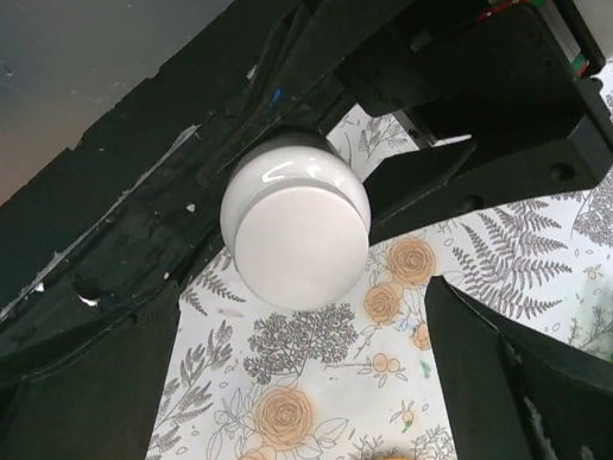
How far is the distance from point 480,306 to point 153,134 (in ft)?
0.95

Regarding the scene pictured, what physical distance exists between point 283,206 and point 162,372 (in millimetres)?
59

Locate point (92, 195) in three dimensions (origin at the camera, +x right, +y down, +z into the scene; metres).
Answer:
(-0.151, -0.024, 0.327)

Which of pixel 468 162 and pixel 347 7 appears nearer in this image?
pixel 347 7

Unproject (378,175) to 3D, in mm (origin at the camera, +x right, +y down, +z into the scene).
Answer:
(33, -25, 213)

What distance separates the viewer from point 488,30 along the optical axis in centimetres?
14.0

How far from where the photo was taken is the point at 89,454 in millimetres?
89

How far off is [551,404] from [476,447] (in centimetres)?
4.0

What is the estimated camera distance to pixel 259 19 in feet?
1.28

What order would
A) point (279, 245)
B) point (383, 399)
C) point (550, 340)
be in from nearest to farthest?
point (550, 340), point (279, 245), point (383, 399)

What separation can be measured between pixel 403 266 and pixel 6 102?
0.32m

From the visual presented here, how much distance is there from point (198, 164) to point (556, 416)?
0.31 m

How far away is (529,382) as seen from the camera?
8.1 centimetres

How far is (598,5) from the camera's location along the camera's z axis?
0.13 metres

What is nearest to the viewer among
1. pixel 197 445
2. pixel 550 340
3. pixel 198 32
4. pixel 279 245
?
pixel 550 340

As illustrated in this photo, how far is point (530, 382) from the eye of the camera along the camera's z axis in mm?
81

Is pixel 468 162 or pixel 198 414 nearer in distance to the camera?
pixel 468 162

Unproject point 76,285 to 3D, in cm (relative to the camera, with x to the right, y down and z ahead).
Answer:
(-15.5, 3.8, 31.4)

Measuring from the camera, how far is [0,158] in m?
0.32

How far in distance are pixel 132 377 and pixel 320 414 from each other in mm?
233

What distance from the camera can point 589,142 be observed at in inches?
5.45

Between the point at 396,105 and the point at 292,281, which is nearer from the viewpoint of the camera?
the point at 292,281

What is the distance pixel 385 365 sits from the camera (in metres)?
0.34
